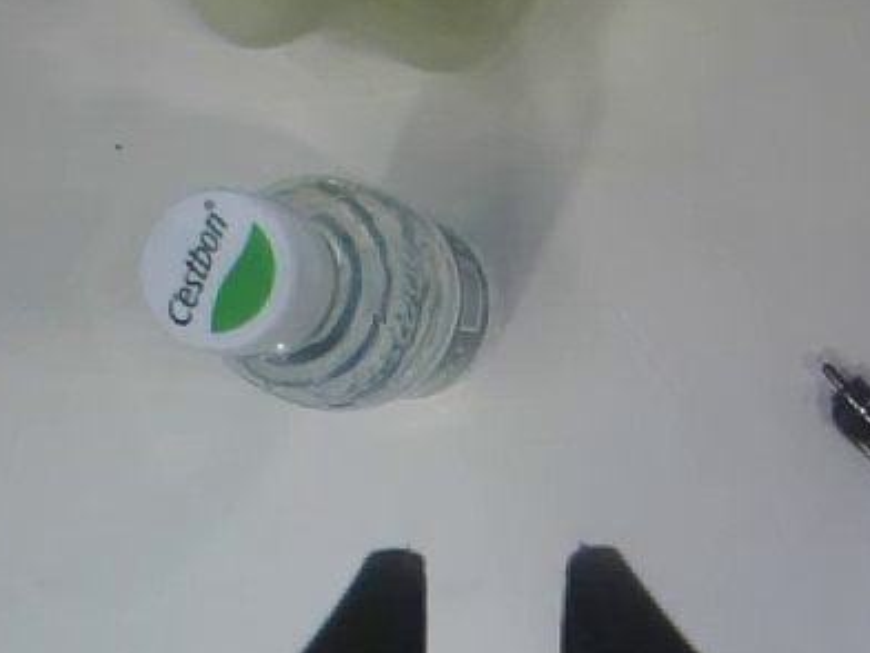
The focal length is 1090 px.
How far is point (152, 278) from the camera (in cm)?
20.7
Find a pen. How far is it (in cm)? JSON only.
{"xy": [862, 416], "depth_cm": 34.9}
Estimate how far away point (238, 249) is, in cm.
20.4
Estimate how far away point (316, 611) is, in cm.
38.8
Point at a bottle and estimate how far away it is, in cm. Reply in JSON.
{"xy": [334, 298], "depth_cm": 22.2}
